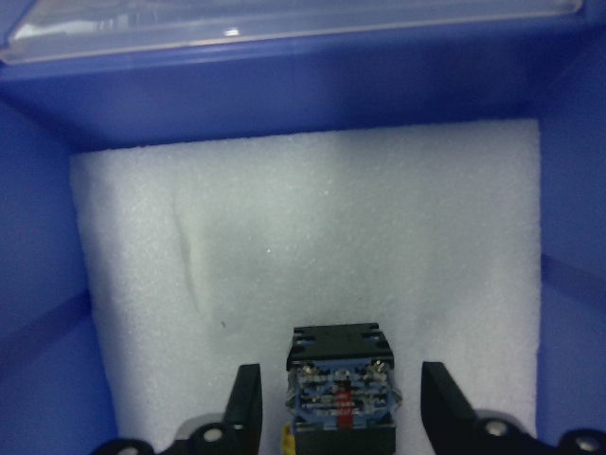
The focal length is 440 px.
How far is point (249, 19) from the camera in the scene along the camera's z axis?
12.4 cm

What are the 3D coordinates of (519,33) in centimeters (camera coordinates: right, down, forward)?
(5.9, -5.4, 12.2)

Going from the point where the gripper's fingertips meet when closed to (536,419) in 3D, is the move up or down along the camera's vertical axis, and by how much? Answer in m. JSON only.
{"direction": "down", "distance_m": 0.019}

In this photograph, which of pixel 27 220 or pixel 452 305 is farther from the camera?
pixel 452 305

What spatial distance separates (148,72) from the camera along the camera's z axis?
12.5 cm

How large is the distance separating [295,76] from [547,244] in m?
0.109

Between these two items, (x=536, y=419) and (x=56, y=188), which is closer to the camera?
(x=56, y=188)

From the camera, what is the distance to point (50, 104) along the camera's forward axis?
0.445 feet

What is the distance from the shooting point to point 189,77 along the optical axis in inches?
5.10

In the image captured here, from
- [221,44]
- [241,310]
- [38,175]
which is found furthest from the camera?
[241,310]

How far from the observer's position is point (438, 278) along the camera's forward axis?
16.6 centimetres

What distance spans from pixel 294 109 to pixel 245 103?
0.017 m

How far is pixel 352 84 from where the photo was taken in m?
0.140

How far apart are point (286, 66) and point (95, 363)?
131 millimetres

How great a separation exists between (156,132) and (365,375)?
112mm

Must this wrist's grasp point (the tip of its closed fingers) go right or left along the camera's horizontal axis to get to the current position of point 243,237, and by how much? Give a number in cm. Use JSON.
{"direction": "left", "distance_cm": 3.6}

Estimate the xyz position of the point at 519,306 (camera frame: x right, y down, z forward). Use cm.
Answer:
(8.1, 3.1, 16.8)

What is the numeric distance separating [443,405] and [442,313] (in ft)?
0.175

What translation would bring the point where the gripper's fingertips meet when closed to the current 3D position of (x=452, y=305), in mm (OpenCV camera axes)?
(44, -28, 7)

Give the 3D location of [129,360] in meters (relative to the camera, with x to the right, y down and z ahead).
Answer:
(-0.069, 0.052, 0.169)

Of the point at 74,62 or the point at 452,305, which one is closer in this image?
the point at 74,62

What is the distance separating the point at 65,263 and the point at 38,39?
0.075 m

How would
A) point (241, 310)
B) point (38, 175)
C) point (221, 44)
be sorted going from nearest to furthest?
1. point (221, 44)
2. point (38, 175)
3. point (241, 310)

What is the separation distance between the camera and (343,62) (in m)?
0.128

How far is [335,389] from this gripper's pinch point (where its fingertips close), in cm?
2.2

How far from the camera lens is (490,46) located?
0.127 metres

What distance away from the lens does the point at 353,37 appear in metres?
0.121
